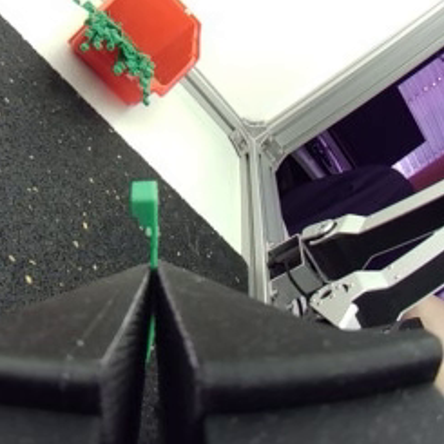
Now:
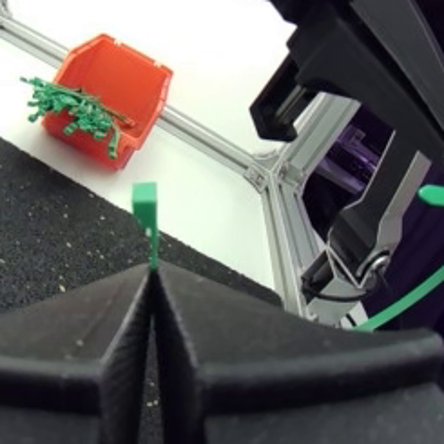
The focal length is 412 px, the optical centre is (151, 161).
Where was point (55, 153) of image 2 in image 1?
[80, 76]
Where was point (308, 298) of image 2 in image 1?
[273, 274]
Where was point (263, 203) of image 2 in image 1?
[241, 167]
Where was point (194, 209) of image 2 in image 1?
[185, 158]
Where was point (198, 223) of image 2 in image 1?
[189, 174]
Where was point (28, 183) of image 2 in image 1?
[58, 107]
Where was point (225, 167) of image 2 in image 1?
[215, 124]
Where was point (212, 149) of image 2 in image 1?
[208, 103]
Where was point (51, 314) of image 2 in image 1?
on the gripper
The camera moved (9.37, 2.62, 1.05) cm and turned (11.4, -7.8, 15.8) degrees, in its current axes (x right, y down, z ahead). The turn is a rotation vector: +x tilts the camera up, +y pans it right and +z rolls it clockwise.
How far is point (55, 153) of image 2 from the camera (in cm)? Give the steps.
In image 1: (80, 76)
Lens distortion: small
Without the rotation = (80, 76) rotated by (-11.4, 7.8, -15.8) degrees = (128, 173)
Parallax in x = 128 − 55 = 73 px
Pixels from centre = 128 − 151 = -23 px
Depth = (focal length × move right − pixels from centre × move ahead) / parallax = (412 × 9.37 − (-23) × 1.05) / 73 = (3860.44 − (-24.15)) / 73 = 3884.59 / 73 = 53.2 cm
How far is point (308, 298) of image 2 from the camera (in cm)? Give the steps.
In image 1: (273, 274)
Lens distortion: too large to triangulate
Depth by eye ≈ 46.2 cm
